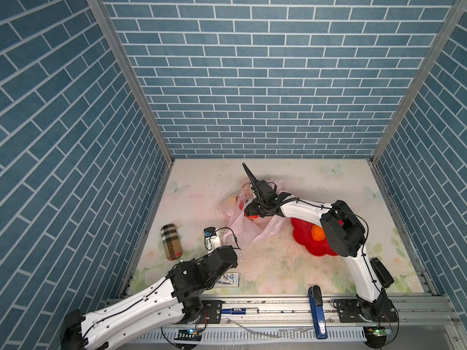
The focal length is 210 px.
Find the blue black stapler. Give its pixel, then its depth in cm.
(315, 289), 75.8 cm
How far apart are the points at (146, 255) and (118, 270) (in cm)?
10.4
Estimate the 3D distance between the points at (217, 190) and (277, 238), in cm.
38.7
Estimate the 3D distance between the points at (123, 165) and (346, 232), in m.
0.856
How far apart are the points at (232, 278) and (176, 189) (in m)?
0.544
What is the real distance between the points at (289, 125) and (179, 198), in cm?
66.2
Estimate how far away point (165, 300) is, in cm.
49.9
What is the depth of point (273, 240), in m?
0.928
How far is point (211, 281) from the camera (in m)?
0.589
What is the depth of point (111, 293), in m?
0.791
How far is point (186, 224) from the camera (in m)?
0.970
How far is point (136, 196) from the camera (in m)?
0.950
